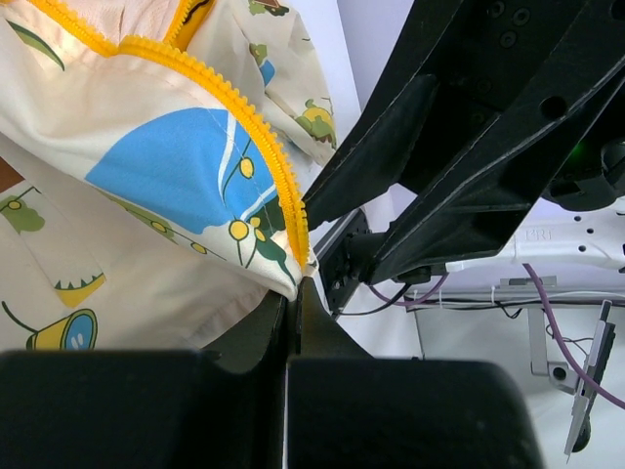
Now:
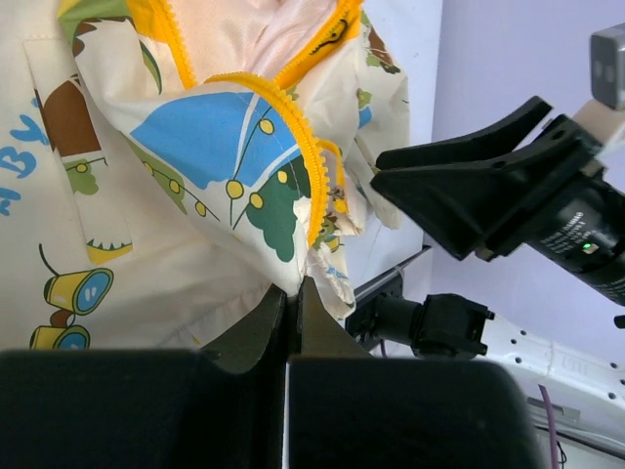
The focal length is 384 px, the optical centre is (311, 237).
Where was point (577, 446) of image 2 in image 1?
[562, 307]
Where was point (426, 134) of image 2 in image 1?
[343, 64]
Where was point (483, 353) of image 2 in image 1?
[455, 260]
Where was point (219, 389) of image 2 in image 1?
on the gripper
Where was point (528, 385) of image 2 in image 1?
[508, 268]
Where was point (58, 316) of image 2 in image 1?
hidden
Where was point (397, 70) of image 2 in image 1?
[286, 10]
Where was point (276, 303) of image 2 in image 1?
on the gripper
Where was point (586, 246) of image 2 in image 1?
hidden
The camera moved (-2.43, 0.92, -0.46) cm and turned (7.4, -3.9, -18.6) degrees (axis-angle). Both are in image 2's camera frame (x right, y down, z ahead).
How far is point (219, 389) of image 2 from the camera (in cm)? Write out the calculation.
Match in image 1: it moves with the camera, so can't triangulate
Depth ~ 4.3 cm
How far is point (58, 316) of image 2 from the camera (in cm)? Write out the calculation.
Match in image 1: hidden, so can't triangulate
Depth ~ 19.5 cm
